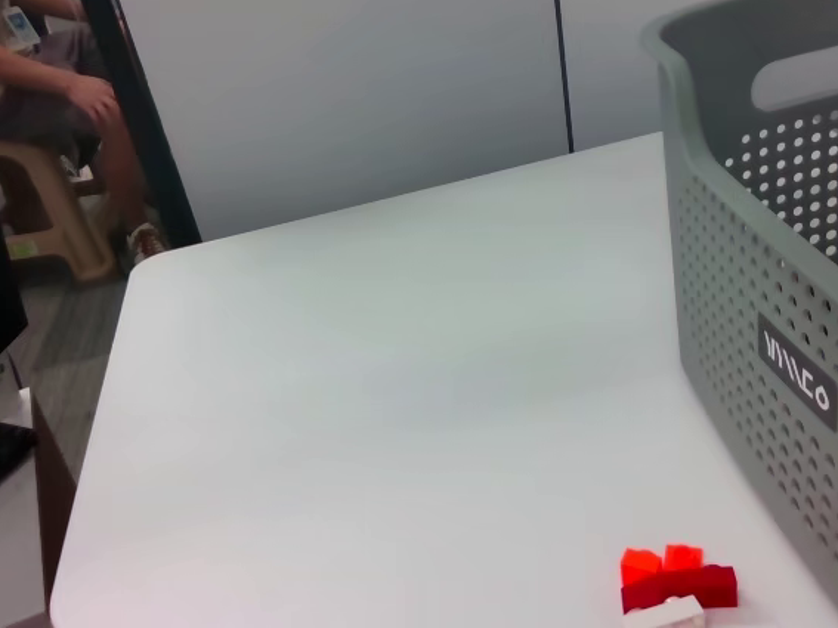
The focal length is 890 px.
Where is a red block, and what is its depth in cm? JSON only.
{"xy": [683, 557], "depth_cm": 39.0}
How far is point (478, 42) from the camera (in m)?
0.869
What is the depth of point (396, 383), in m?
0.556
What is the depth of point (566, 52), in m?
0.888
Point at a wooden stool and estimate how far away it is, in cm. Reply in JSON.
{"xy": [68, 237], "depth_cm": 240.4}
